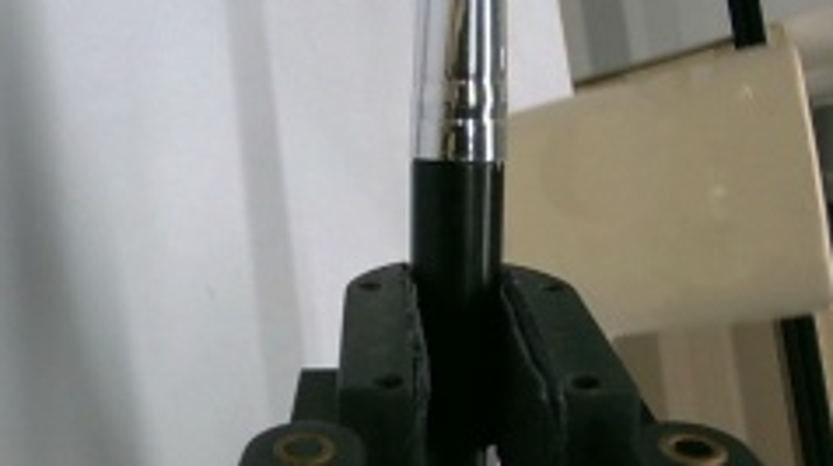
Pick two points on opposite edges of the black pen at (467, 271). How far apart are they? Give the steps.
Real size ≈ 1.0 cm
Opposite edges: (413, 271), (497, 271)
Size in pixels = 497 - 413 = 84 px
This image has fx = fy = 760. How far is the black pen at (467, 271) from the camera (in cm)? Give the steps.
Distance = focal length × real size / size in pixels = 760 × 1.0 / 84 = 9.0 cm
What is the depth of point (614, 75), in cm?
140.7
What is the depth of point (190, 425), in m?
0.140
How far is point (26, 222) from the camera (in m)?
0.117
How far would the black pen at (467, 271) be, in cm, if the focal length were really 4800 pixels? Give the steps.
Distance = focal length × real size / size in pixels = 4800 × 1.0 / 84 = 57.1 cm
